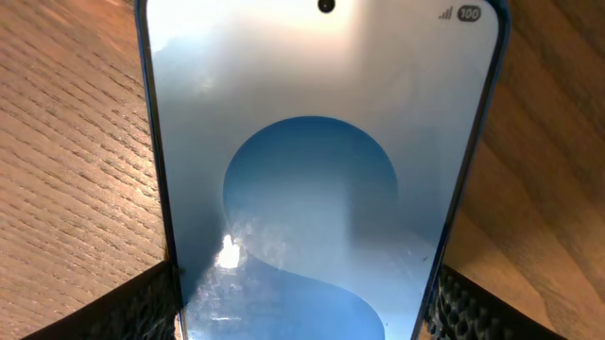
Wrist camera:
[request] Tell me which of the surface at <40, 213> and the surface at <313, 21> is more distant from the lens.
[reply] That's the surface at <40, 213>.
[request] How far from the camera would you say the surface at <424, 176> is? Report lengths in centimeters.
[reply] The surface at <424, 176> sits about 8 centimeters away.
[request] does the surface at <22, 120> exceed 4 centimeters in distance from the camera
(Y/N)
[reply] Y
